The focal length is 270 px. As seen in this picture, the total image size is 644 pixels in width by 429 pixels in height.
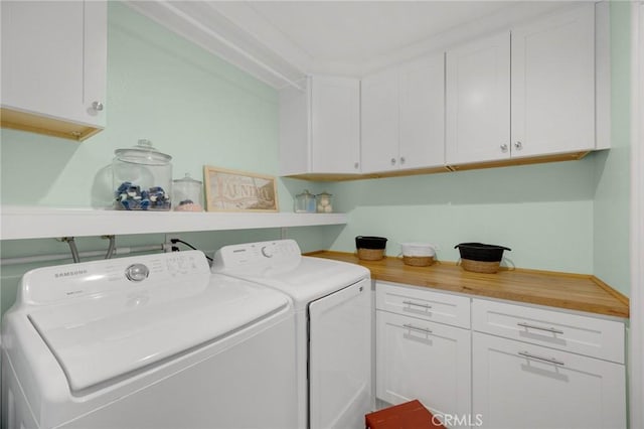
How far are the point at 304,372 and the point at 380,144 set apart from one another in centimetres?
166

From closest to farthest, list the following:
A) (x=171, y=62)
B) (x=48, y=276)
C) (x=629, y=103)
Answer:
(x=48, y=276)
(x=629, y=103)
(x=171, y=62)

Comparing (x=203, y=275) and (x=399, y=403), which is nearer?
(x=203, y=275)

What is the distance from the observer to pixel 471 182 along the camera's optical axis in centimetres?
205

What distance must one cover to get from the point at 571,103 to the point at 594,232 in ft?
2.62

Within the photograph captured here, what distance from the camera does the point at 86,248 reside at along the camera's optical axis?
126cm

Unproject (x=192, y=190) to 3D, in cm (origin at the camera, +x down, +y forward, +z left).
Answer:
(-14, 158, 76)

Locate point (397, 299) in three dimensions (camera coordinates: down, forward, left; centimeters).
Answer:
(54, 171, -48)

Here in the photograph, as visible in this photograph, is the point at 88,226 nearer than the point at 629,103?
Yes

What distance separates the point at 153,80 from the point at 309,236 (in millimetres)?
1682

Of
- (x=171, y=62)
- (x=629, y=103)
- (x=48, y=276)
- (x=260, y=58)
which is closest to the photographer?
(x=48, y=276)

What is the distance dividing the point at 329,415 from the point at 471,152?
1.73m

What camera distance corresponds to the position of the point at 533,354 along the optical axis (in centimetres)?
131

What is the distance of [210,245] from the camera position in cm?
176

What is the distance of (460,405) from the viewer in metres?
1.50

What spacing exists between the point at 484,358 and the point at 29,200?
7.41ft

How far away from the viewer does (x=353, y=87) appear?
2.23 m

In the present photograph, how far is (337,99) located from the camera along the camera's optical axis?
2.21m

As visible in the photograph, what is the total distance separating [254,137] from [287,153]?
0.31 metres

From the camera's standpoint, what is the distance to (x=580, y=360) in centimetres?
122

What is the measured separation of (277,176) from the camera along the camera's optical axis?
7.57ft

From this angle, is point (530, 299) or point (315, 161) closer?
point (530, 299)

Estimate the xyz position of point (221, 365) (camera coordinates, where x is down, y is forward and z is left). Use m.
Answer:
(0.45, 0.80, 0.30)
